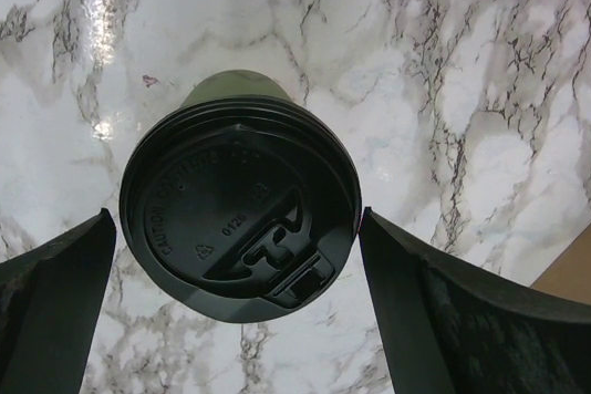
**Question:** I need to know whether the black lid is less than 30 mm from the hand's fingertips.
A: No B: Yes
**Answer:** B: Yes

